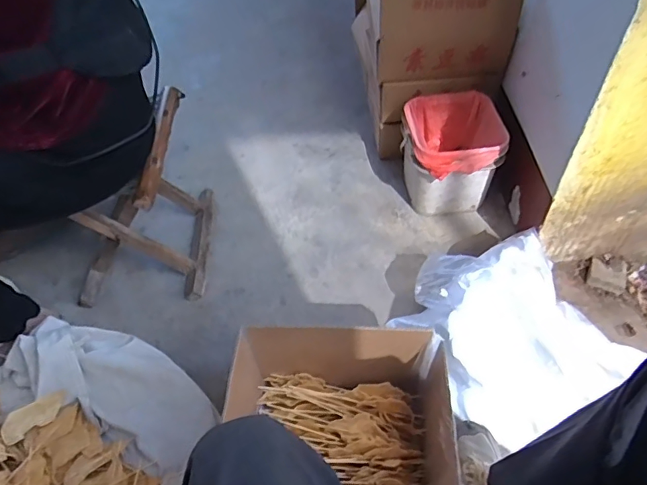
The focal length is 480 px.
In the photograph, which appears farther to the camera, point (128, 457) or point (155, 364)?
point (155, 364)

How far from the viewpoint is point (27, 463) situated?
0.763 meters

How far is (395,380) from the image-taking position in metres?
0.826

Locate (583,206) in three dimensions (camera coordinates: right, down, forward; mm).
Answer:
(511, -69, 942)

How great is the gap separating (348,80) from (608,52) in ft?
3.084

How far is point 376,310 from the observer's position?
3.322 ft

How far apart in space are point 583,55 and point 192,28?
158.5 centimetres

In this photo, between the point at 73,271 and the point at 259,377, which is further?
the point at 73,271

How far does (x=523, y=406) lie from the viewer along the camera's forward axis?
0.837m

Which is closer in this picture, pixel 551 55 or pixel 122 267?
pixel 551 55

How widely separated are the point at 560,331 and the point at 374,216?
506mm

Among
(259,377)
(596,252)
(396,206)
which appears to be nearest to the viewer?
(259,377)

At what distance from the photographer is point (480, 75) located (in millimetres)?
1159

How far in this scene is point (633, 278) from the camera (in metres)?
1.027

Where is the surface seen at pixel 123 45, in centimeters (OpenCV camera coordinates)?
(-28.4, -27.8, 72.9)

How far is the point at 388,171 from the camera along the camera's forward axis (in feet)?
4.223

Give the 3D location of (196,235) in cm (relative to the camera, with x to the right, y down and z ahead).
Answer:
(-29.6, -1.2, 114.9)

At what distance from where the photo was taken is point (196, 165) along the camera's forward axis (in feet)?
4.433

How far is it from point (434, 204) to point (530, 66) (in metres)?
0.344

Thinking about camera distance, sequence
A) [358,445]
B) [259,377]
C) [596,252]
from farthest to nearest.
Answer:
[596,252] > [259,377] > [358,445]

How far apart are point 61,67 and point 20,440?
60.7 centimetres

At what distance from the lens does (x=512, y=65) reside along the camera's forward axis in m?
1.124

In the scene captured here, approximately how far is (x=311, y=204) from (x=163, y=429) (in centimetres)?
64.1
